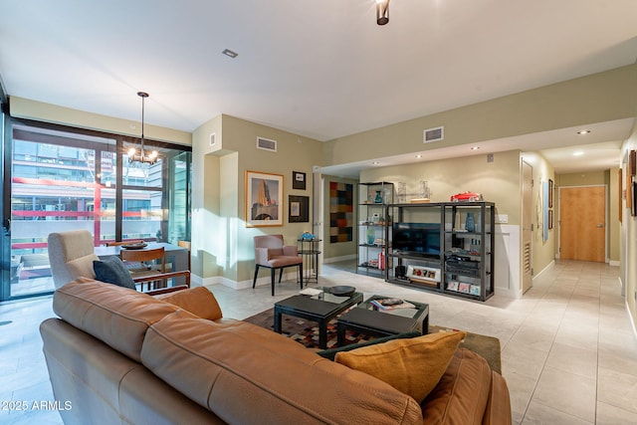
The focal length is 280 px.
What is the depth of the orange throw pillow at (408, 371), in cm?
82.1
